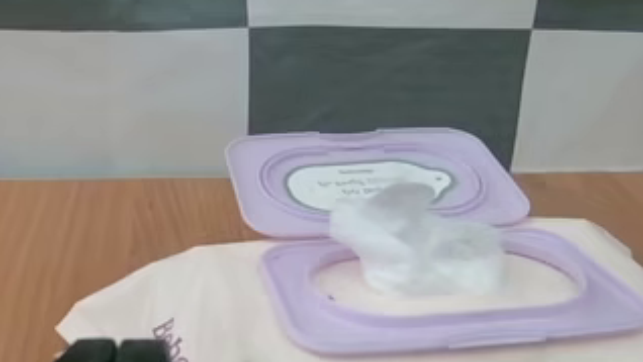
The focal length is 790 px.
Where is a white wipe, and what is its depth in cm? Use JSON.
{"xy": [415, 247], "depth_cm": 24.6}
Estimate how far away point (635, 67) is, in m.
0.439
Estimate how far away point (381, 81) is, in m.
0.445
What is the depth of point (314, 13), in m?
0.423
